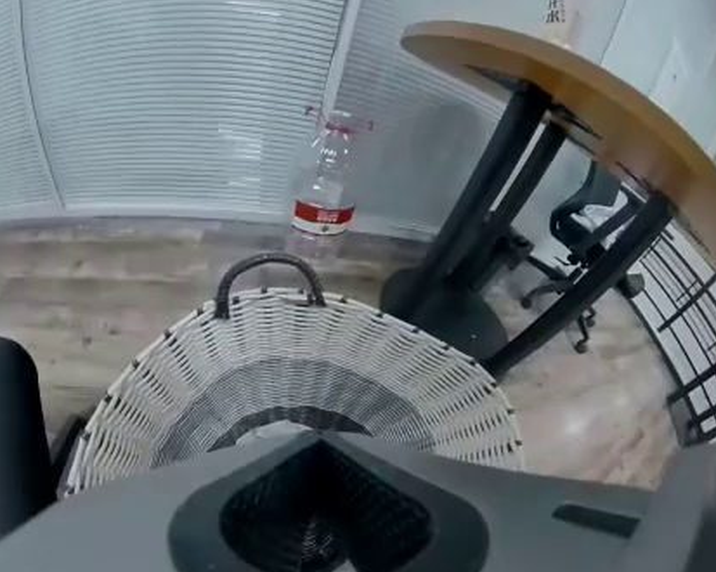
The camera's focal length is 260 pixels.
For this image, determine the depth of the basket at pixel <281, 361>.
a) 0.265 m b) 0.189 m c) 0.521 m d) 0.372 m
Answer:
d
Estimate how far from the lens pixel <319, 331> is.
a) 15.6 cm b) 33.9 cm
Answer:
b
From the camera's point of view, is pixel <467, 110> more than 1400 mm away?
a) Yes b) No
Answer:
b
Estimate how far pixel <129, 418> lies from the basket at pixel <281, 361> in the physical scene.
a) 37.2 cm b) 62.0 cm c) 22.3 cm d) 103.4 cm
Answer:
c
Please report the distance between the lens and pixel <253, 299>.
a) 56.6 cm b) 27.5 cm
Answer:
b
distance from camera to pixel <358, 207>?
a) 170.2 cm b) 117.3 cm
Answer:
b
